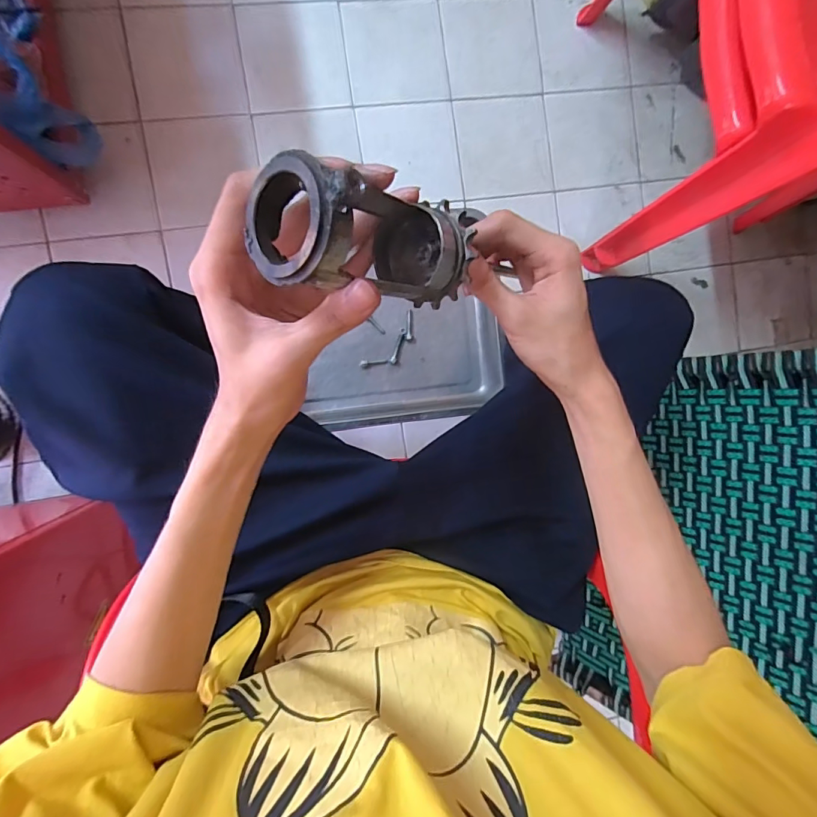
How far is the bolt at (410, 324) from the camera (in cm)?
68.5
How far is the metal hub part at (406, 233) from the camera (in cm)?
21.5
